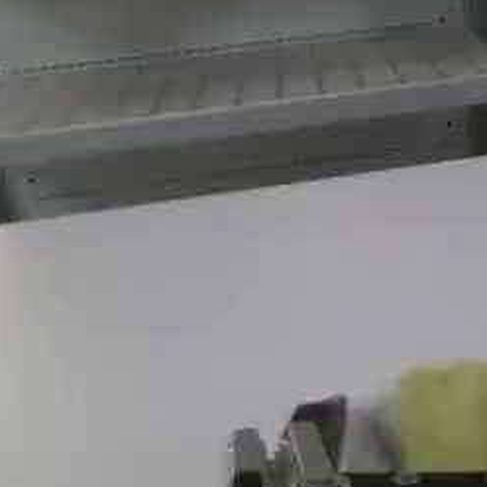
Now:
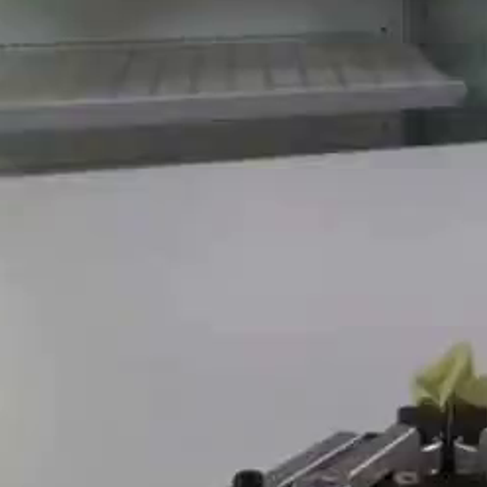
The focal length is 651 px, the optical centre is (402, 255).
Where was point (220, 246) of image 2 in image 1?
[271, 306]
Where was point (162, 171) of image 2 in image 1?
[198, 203]
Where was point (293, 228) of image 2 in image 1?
[365, 275]
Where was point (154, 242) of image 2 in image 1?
[185, 305]
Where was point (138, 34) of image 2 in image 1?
[182, 45]
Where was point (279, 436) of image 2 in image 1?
out of view
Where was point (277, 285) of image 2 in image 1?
[351, 367]
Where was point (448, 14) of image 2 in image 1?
out of view
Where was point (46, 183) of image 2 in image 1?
[61, 227]
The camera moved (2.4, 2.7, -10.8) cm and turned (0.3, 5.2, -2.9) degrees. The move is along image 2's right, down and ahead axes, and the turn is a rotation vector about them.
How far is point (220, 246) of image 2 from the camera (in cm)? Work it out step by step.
Match in image 1: (271, 306)
Lens distortion: small
Without the rotation = (271, 306) rotated by (-0.3, -5.2, 2.9) degrees = (206, 302)
Parallax in y = 302 - 246 = 56 px
Pixels from centre = 302 - 255 = 47 px
Depth = (focal length * move down - pixels from centre * move ahead) / parallax = (651 * 2.7 - 47 * (-10.8)) / 56 = (1757.7 - (-507.6)) / 56 = 2265.3 / 56 = 40.5 cm
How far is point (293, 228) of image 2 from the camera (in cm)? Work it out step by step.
Match in image 1: (365, 275)
Lens distortion: small
Without the rotation = (365, 275) rotated by (-0.3, -5.2, 2.9) degrees = (304, 275)
Parallax in y = 275 - 228 = 47 px
Pixels from centre = 275 - 255 = 20 px
Depth = (focal length * move down - pixels from centre * move ahead) / parallax = (651 * 2.7 - 20 * (-10.8)) / 47 = (1757.7 - (-216)) / 47 = 1973.7 / 47 = 42.0 cm
